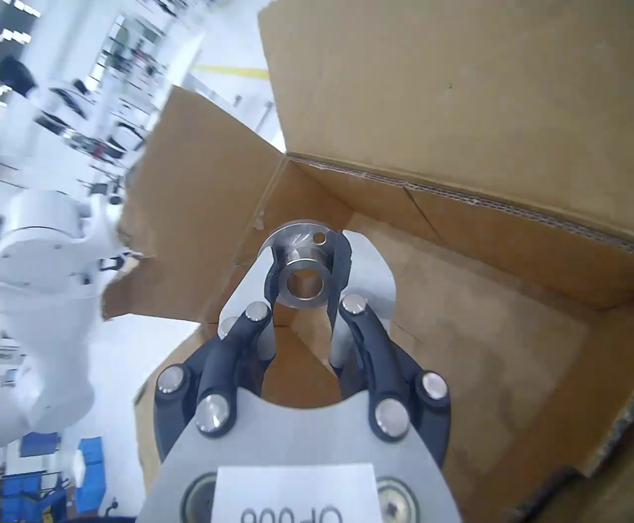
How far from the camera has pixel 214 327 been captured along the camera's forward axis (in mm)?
286

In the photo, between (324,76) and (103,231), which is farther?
(103,231)

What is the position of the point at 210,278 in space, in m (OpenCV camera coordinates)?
(-0.103, 0.025, 0.258)

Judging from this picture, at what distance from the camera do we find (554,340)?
191 millimetres

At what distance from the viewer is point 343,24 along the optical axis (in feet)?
0.428

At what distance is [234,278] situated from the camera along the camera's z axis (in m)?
0.272

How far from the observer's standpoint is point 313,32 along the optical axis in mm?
150

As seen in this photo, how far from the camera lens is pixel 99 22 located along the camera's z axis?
418.6 centimetres

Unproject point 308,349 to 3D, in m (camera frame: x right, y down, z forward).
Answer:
(0.004, 0.144, 0.363)

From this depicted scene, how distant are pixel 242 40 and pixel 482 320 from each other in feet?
12.307

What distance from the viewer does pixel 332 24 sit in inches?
5.36

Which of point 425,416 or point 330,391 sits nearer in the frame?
point 425,416

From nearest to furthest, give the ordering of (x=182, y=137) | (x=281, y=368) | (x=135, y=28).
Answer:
(x=182, y=137), (x=281, y=368), (x=135, y=28)

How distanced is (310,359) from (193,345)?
6.32 inches

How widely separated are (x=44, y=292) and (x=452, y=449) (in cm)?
46.9

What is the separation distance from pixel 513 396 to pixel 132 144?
7.670 feet

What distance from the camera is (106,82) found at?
1.367 metres
